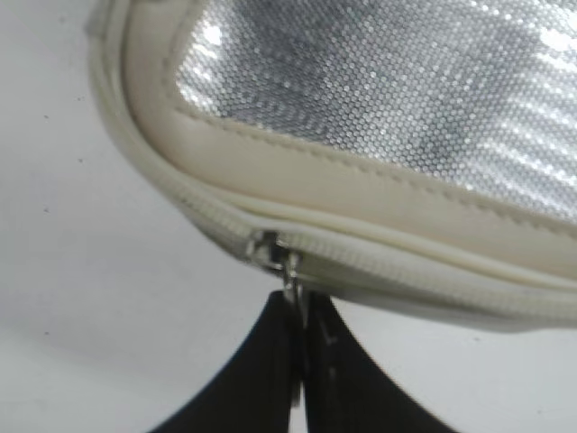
> What depth would a depth sensor at the camera report for the surface at (x=96, y=133) (centimeters)?
23.4 centimetres
> What depth would a depth sensor at the camera report for the surface at (x=478, y=253) (centimeters)?
8.4 centimetres
> What depth would a depth sensor at the camera report for the surface at (x=147, y=280) (centimeters)?
22.5 centimetres
> What depth would a depth sensor at the camera report for the surface at (x=59, y=188) (centimeters)?
23.2 centimetres
